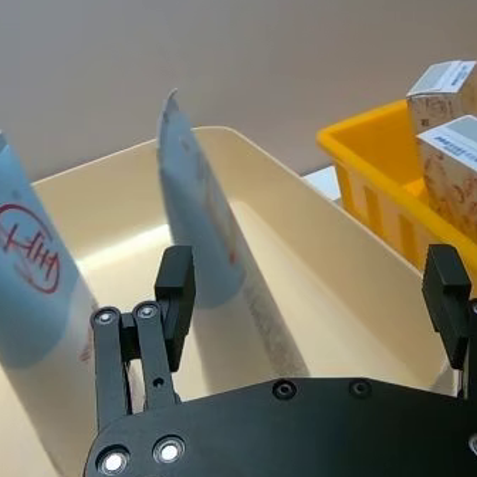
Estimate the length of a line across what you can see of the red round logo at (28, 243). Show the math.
Physical span ~ 3.8 cm
Endpoints: (2, 206), (58, 287)
Span in the image = sqrt((58 - 2)**2 + (287 - 206)**2) = 98 px
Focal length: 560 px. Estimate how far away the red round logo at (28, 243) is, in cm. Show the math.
Distance = focal length * physical span / span in the image = 560 * 3.8 / 98 = 21.7 cm
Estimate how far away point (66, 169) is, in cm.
45.7
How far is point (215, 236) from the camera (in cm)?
19.5
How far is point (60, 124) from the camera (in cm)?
44.3
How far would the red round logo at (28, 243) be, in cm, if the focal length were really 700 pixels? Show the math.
Distance = focal length * physical span / span in the image = 700 * 3.8 / 98 = 27.1 cm
